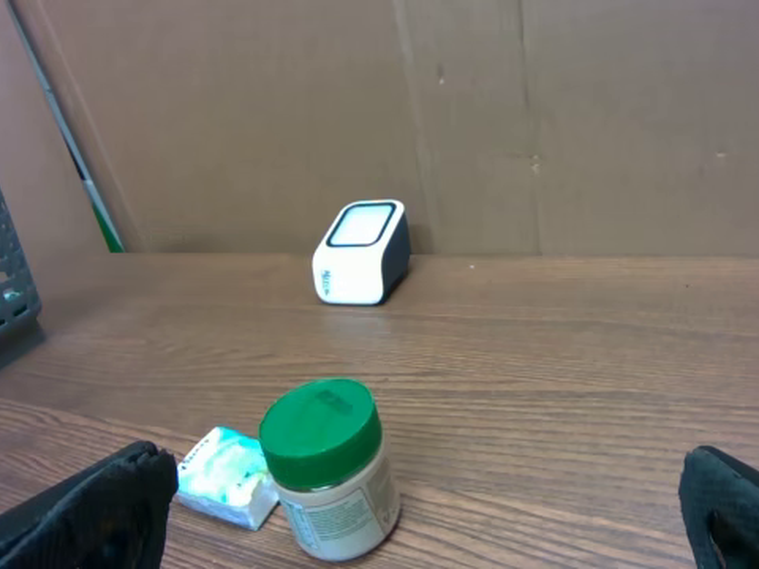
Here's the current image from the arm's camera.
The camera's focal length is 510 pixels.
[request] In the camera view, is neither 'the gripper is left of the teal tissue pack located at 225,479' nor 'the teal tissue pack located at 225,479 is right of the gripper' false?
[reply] no
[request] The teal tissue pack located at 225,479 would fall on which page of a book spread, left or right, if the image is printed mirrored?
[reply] right
